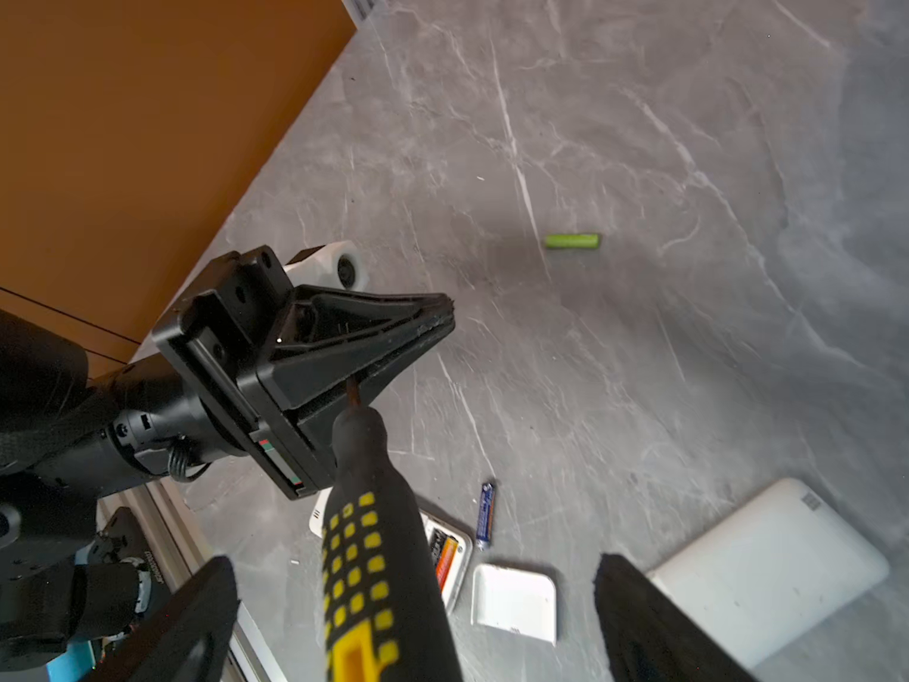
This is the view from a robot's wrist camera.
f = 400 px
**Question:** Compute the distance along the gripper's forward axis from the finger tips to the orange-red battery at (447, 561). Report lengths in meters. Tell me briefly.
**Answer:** Looks like 0.135 m.

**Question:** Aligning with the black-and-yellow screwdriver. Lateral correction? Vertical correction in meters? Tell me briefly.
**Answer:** 0.007 m left and 0.009 m up in the tool frame.

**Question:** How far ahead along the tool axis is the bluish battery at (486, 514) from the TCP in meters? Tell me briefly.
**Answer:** Still 0.150 m.

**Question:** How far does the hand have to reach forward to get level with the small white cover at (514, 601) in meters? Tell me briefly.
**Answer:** 0.110 m in the pointing direction.

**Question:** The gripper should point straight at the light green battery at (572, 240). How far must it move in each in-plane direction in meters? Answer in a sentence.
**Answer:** Correction is 0.139 m right and 0.009 m up.

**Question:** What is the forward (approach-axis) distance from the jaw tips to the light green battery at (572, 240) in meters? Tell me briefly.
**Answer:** 0.282 m or so.

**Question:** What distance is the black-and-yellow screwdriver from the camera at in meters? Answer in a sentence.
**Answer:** The black-and-yellow screwdriver sits about 0.088 m away.

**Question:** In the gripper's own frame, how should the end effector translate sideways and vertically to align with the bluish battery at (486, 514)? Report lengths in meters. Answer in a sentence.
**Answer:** The sideways and vertical offset from the gripper's axis to the bluish battery at (486, 514) is 0.056 m right and 0.150 m down.

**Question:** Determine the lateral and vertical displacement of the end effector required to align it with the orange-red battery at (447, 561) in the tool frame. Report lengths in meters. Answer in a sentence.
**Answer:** The alignment correction needed for the orange-red battery at (447, 561) in the gripper's frame is 0.027 m right and 0.176 m down.

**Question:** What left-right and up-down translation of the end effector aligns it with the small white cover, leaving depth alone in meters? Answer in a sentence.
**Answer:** Go 0.071 m right and 0.182 m down.

